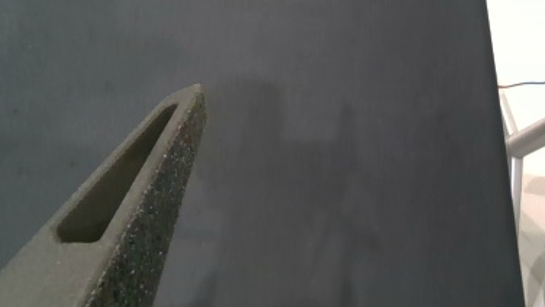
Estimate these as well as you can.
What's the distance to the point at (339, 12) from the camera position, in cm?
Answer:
44
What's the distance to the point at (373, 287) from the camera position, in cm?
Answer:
37
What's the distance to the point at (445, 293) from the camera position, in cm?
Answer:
37
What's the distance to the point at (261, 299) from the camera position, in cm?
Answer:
36
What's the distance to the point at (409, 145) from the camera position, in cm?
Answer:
41
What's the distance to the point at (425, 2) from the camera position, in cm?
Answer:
46
